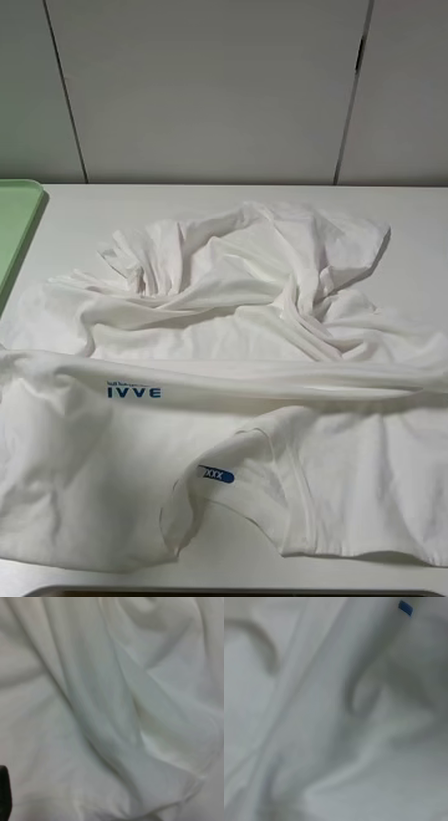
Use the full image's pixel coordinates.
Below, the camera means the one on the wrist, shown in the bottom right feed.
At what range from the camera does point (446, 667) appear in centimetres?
27.7

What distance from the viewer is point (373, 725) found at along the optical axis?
0.904 feet

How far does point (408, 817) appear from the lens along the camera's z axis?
0.910ft

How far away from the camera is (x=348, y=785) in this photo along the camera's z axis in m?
0.281

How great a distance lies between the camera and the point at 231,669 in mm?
296

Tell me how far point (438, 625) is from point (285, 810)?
11.0cm

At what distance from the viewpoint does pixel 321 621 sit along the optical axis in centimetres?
27.5

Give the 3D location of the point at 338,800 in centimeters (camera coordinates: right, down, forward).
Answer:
(0.1, 4.3, 28.3)

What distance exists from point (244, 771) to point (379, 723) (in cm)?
6.9

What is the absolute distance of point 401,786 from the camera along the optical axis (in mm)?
277

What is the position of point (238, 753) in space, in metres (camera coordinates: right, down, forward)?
(-0.047, 0.022, 0.294)

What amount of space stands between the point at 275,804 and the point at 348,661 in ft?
0.238

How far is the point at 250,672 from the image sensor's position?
0.294m

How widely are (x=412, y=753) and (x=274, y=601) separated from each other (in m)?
0.098
